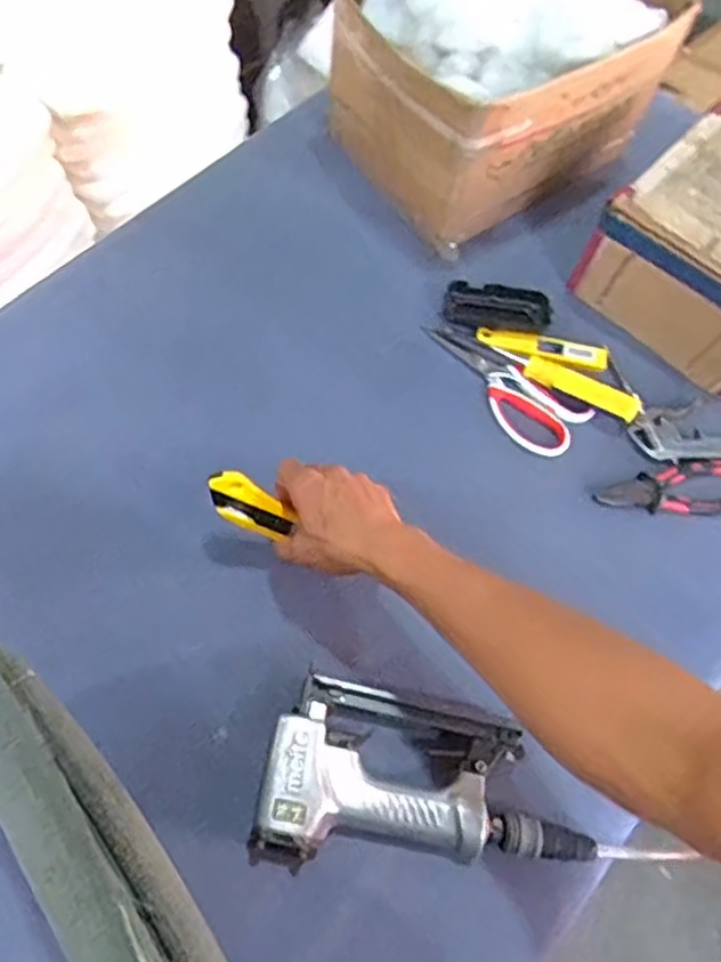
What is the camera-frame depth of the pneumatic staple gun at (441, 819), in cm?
53.8
